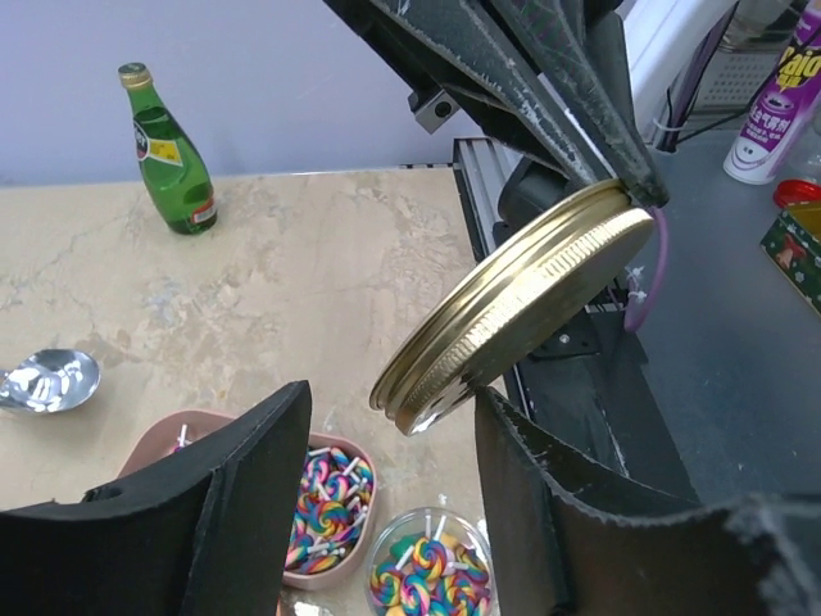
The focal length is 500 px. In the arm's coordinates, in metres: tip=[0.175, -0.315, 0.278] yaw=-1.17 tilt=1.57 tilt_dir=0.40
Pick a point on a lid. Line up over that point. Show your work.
Lid: at (513, 316)
Where the gripper would land: (413, 586)
Gap right in the picture ≈ 0.027 m
Gap up in the picture ≈ -0.019 m (measured in the arm's xy plane; from this camera angle, the point appears above the landing spot)
Picture right, in the arm's axes = (cos(yaw), sin(yaw)) = (cos(-1.17), sin(-1.17)) = (0.390, -0.921)
Picture up, in the arm's axes = (-sin(yaw), cos(yaw)) = (0.921, 0.390)
Move = gap right × picture right + gap up × picture up = 0.027 × (0.390, -0.921) + (-0.019) × (0.921, 0.390) = (-0.007, -0.032) m
Goal = tip + move = (0.175, -0.315) + (-0.007, -0.032) = (0.168, -0.347) m
Distance to move = √((-0.007)² + (-0.032)²) = 0.033 m
Lined up to begin with (within 0.02 m)? 0.033 ≥ 0.02, so no
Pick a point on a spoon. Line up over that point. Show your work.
Spoon: at (44, 380)
Where the gripper would land: (413, 586)
Gap right in the picture ≈ -0.318 m
Gap up in the picture ≈ 0.165 m
Picture right, in the arm's axes = (cos(yaw), sin(yaw)) = (cos(-1.17), sin(-1.17)) = (0.390, -0.921)
Picture up, in the arm's axes = (-sin(yaw), cos(yaw)) = (0.921, 0.390)
Move = gap right × picture right + gap up × picture up = -0.318 × (0.390, -0.921) + 0.165 × (0.921, 0.390) = (0.028, 0.357) m
Goal = tip + move = (0.175, -0.315) + (0.028, 0.357) = (0.203, 0.042) m
Distance to move = √(0.028² + 0.357²) = 0.358 m
Lined up to begin with (within 0.02 m)? 0.358 ≥ 0.02, so no
